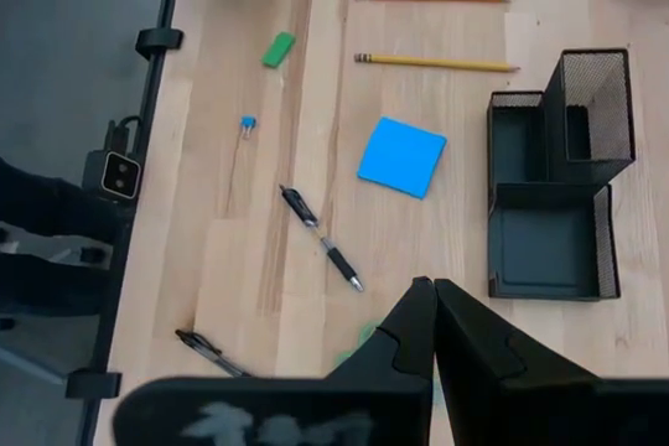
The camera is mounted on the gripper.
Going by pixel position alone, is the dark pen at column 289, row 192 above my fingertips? Yep.
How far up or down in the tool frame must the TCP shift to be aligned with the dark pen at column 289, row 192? Down by 6.4 cm.
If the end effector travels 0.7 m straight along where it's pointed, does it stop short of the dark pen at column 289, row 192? Nope.
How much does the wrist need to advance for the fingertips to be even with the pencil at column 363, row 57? Approximately 41.4 cm.
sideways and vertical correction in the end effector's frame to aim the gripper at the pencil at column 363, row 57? Left by 4.5 cm, up by 7.6 cm.
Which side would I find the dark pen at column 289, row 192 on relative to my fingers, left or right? Left.
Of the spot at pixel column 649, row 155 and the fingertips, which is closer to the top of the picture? The spot at pixel column 649, row 155.
